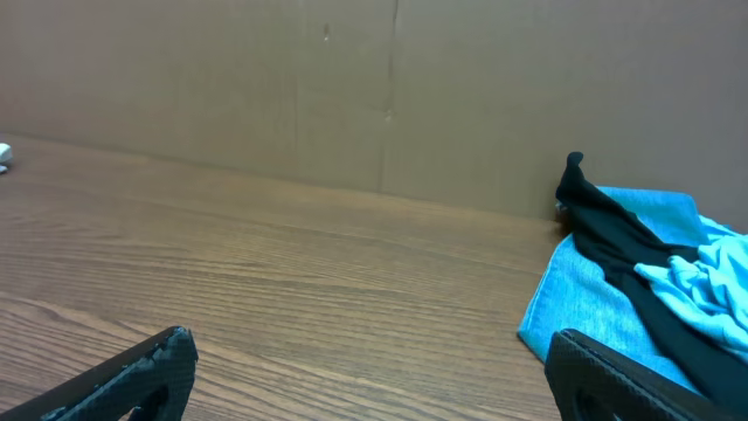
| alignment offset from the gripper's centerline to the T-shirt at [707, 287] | 339 mm to the right / 158 mm down |
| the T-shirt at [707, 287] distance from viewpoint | 379 mm |
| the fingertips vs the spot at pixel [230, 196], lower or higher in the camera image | lower |
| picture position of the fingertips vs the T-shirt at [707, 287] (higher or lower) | lower |
